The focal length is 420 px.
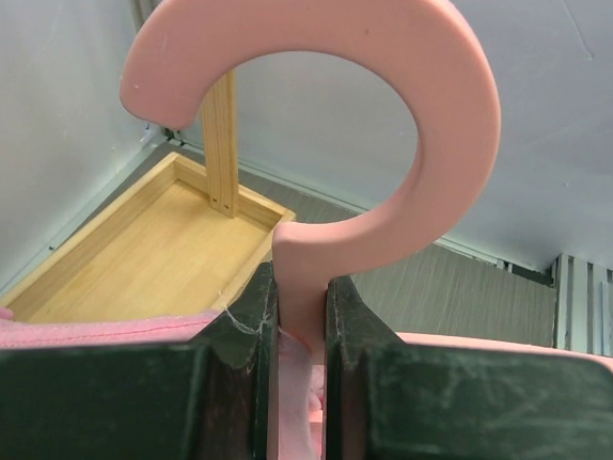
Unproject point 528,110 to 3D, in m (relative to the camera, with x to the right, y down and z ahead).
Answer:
(0.280, -0.151, 0.524)

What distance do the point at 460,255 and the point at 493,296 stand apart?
78mm

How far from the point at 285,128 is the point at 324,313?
2.098 ft

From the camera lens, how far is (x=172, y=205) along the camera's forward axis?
66.9 centimetres

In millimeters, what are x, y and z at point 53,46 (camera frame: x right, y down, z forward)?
(-320, -233, 523)

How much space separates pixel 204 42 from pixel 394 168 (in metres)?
0.626

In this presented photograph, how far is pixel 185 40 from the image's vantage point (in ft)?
0.242

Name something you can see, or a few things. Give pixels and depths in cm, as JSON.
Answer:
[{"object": "hook", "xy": [435, 107], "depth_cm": 7.7}]

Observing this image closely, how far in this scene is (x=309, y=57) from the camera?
0.593 m

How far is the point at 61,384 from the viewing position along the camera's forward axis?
0.032 meters

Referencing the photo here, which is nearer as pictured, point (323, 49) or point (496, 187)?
point (323, 49)

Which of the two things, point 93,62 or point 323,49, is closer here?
point 323,49

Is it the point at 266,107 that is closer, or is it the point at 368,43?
the point at 368,43

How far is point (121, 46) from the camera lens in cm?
62.7

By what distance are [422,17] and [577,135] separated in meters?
0.565

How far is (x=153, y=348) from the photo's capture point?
0.034 metres

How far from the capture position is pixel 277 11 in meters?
0.069

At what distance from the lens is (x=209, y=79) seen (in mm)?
79
